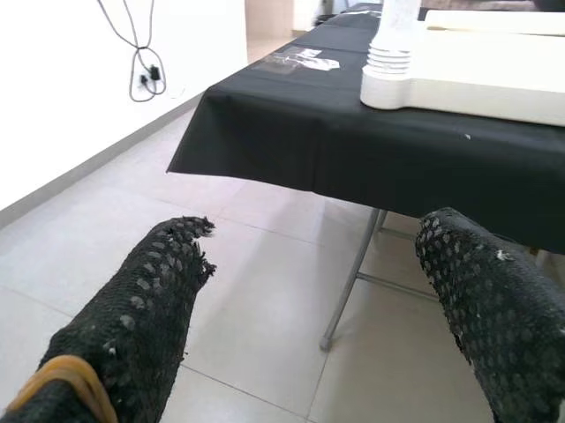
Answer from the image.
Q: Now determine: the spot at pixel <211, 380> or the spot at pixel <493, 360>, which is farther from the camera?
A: spot at pixel <211, 380>
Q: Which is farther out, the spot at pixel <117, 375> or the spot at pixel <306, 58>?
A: spot at pixel <306, 58>
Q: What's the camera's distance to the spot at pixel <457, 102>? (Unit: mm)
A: 396
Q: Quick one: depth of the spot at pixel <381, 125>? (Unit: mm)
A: 400
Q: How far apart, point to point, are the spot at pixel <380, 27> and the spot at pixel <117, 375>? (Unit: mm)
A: 397
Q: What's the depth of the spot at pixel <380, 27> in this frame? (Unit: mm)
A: 368
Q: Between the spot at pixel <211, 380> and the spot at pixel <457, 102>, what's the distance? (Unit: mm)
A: 831
